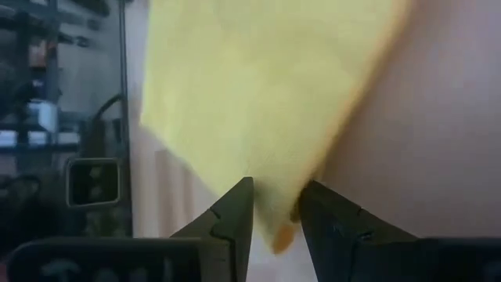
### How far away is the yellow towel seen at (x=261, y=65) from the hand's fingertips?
~53 millimeters

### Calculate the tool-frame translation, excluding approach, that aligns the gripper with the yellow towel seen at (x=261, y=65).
6 millimeters to the left and 48 millimeters up

